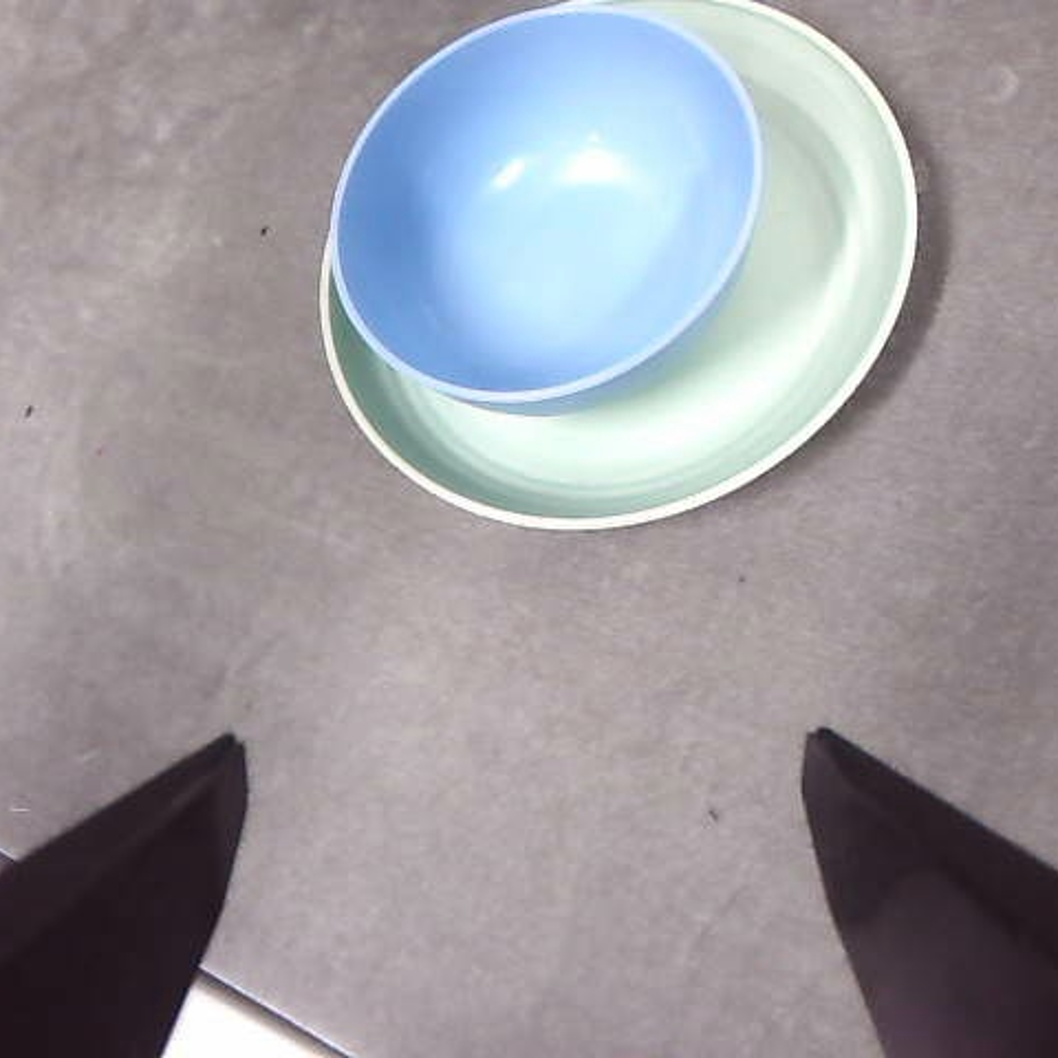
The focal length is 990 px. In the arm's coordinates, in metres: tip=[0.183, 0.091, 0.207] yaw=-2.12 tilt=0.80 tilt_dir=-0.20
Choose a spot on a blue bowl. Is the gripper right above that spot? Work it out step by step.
Blue bowl: pixel (543, 214)
Spot straight below the gripper: (733, 851)
Error right in the image ≈ -0.055 m
Error up in the image ≈ 0.229 m
Image right, in the arm's axes = (cos(yaw), sin(yaw)) = (cos(-2.12), sin(-2.12)) = (-0.522, -0.853)
Image up, in the arm's axes = (-sin(yaw), cos(yaw)) = (0.853, -0.522)
Move = error right · image right + error up · image up = -0.055 · (-0.522, -0.853) + 0.229 · (0.853, -0.522) = (0.224, -0.073) m
Goal = tip + move = (0.183, 0.091) + (0.224, -0.073) = (0.407, 0.018) m
Length of the move = √(0.224² + (-0.073)²) = 0.236 m
Lined up (within 0.02 m)? 0.236 ≥ 0.02, so no
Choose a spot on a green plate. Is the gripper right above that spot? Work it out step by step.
Green plate: pixel (799, 331)
Spot straight below the gripper: (733, 851)
Error right in the image ≈ 0.033 m
Error up in the image ≈ 0.164 m
Image right, in the arm's axes = (cos(yaw), sin(yaw)) = (cos(-2.12), sin(-2.12)) = (-0.522, -0.853)
Image up, in the arm's axes = (-sin(yaw), cos(yaw)) = (0.853, -0.522)
Move = error right · image right + error up · image up = 0.033 · (-0.522, -0.853) + 0.164 · (0.853, -0.522) = (0.123, -0.114) m
Goal = tip + move = (0.183, 0.091) + (0.123, -0.114) = (0.306, -0.023) m
Length of the move = √(0.123² + (-0.114)²) = 0.168 m
Lined up (within 0.02 m)? 0.168 ≥ 0.02, so no
